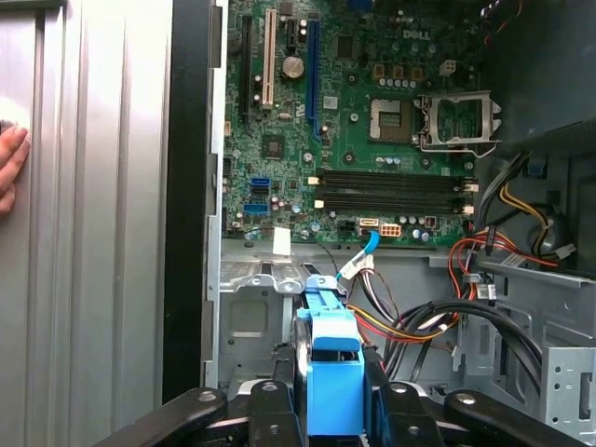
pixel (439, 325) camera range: 32.4 centimetres
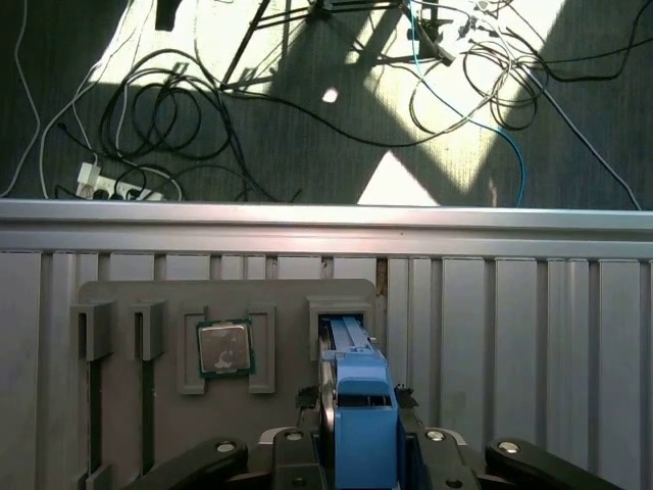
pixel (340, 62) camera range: 113.1 centimetres
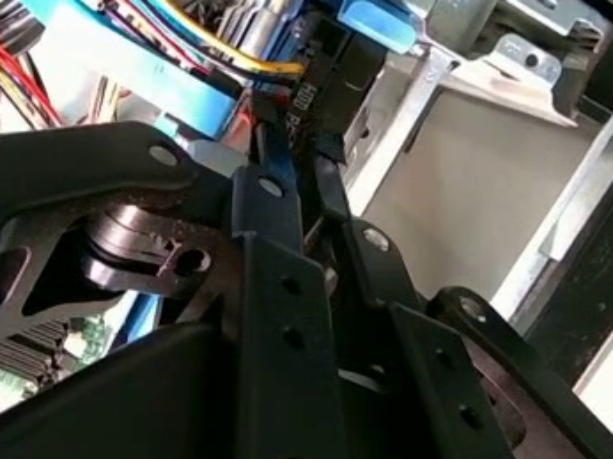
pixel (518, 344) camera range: 12.3 centimetres
